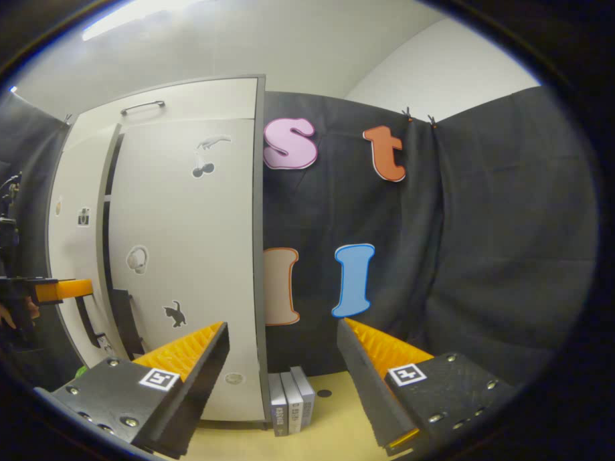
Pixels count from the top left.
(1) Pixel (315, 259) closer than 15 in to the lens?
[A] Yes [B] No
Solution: B
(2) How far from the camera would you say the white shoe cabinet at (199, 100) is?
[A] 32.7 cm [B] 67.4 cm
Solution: A
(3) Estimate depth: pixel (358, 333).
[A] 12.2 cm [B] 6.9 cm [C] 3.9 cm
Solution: A
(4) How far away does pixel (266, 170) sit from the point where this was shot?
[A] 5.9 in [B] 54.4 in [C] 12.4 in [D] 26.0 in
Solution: D
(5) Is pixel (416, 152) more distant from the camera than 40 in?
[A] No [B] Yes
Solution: A
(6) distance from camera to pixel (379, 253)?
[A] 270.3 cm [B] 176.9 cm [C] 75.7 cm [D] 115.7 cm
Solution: C
